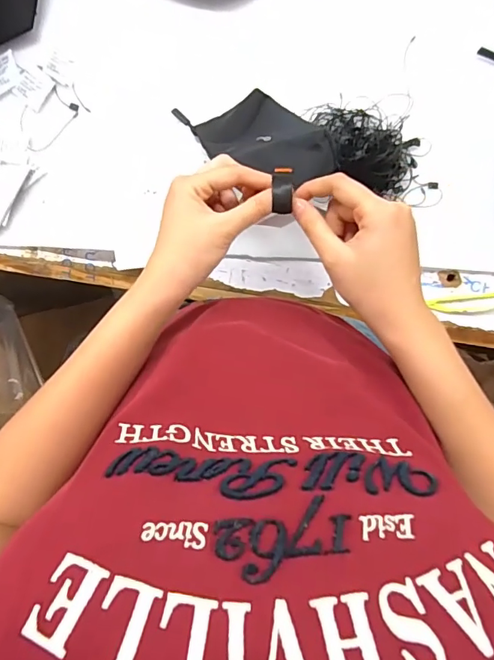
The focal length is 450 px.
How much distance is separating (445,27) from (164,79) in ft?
1.02

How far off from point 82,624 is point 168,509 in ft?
0.15

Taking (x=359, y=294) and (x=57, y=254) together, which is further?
(x=57, y=254)

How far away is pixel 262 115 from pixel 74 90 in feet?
0.75

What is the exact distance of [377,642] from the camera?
0.552ft

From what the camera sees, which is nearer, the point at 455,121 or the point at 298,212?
the point at 298,212

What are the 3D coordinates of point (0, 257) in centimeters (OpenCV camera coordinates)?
(-30.6, -9.0, 54.4)

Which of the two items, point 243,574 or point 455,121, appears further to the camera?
point 455,121

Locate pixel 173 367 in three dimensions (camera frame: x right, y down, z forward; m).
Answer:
(-0.049, 0.024, 0.301)

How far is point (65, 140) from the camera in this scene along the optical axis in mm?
512

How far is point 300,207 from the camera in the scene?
34.0cm

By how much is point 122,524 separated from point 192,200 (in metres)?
0.22

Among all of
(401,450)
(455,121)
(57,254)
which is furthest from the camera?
(57,254)

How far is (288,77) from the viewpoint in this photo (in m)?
0.48

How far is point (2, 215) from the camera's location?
0.52 metres

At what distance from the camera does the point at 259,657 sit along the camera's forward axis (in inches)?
6.39

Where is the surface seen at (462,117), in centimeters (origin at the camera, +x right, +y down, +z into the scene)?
(23.2, -23.1, 48.1)

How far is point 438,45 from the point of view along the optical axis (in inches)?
18.64

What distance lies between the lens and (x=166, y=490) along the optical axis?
7.94 inches

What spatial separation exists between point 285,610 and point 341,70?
506 mm

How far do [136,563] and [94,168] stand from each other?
1.525 ft

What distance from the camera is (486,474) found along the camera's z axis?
0.32m

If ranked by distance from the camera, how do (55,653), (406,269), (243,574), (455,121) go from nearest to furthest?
(55,653), (243,574), (406,269), (455,121)
